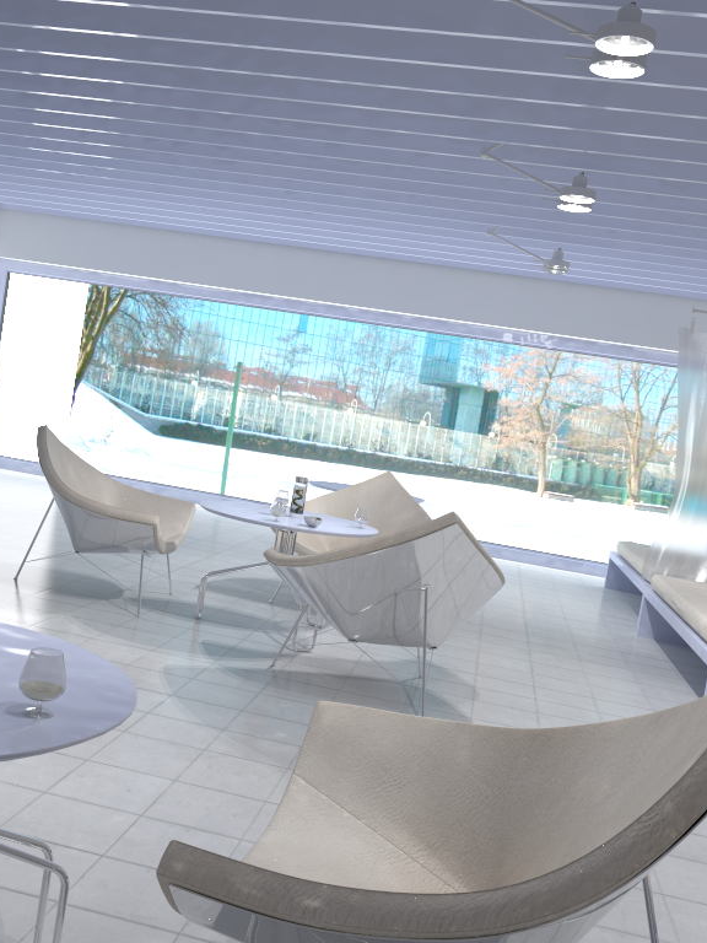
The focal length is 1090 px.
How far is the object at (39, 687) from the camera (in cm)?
156.3
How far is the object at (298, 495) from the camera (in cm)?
497.0
